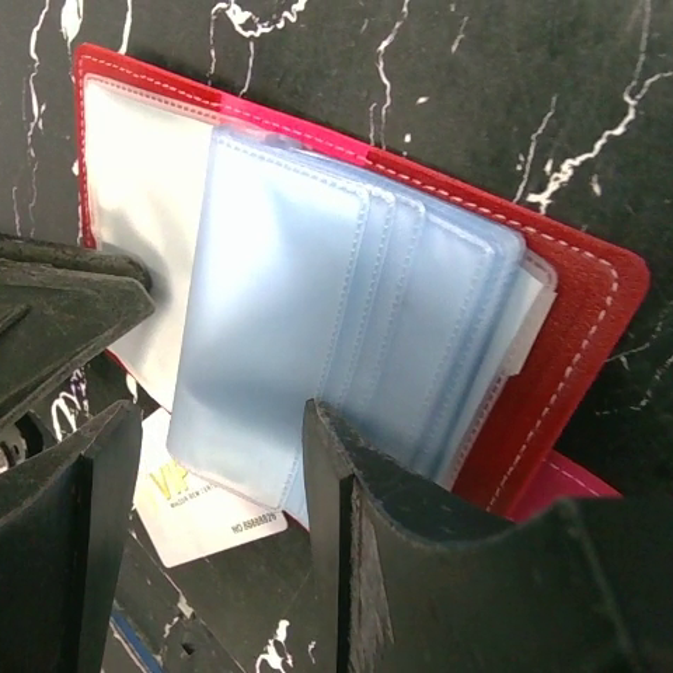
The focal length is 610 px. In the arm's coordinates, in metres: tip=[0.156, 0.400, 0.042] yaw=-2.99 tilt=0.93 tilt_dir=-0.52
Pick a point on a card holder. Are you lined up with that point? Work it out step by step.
Card holder: at (354, 274)
Where the gripper would land, going straight down: (254, 398)
Error right in the picture ≈ 0.028 m
Error up in the picture ≈ 0.038 m
Picture right, in the arm's axes = (cos(yaw), sin(yaw)) = (cos(-2.99), sin(-2.99)) = (-0.989, -0.151)
Picture up, in the arm's axes = (-sin(yaw), cos(yaw)) = (0.151, -0.989)
Move = error right × picture right + error up × picture up = 0.028 × (-0.989, -0.151) + 0.038 × (0.151, -0.989) = (-0.022, -0.042) m
Goal = tip + move = (0.156, 0.400) + (-0.022, -0.042) = (0.134, 0.358) m
Length of the move = √((-0.022)² + (-0.042)²) = 0.047 m
Lined up (within 0.02 m)? 0.047 ≥ 0.02, so no
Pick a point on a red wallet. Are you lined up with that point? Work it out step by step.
Red wallet: at (600, 269)
Where the gripper would land, going straight down: (254, 398)
Error right in the picture ≈ 0.073 m
Error up in the picture ≈ 0.045 m
Picture right, in the arm's axes = (cos(yaw), sin(yaw)) = (cos(-2.99), sin(-2.99)) = (-0.989, -0.151)
Picture up, in the arm's axes = (-sin(yaw), cos(yaw)) = (0.151, -0.989)
Move = error right × picture right + error up × picture up = 0.073 × (-0.989, -0.151) + 0.045 × (0.151, -0.989) = (-0.065, -0.056) m
Goal = tip + move = (0.156, 0.400) + (-0.065, -0.056) = (0.091, 0.344) m
Length of the move = √((-0.065)² + (-0.056)²) = 0.086 m
Lined up (within 0.02 m)? 0.086 ≥ 0.02, so no
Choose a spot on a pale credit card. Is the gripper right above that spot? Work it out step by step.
Pale credit card: at (201, 519)
Where the gripper would land, going straight down: (254, 398)
Error right in the picture ≈ -0.040 m
Error up in the picture ≈ -0.065 m
Picture right, in the arm's axes = (cos(yaw), sin(yaw)) = (cos(-2.99), sin(-2.99)) = (-0.989, -0.151)
Picture up, in the arm's axes = (-sin(yaw), cos(yaw)) = (0.151, -0.989)
Move = error right × picture right + error up × picture up = -0.040 × (-0.989, -0.151) + (-0.065) × (0.151, -0.989) = (0.030, 0.070) m
Goal = tip + move = (0.156, 0.400) + (0.030, 0.070) = (0.186, 0.470) m
Length of the move = √(0.030² + 0.070²) = 0.076 m
Lined up (within 0.02 m)? 0.076 ≥ 0.02, so no
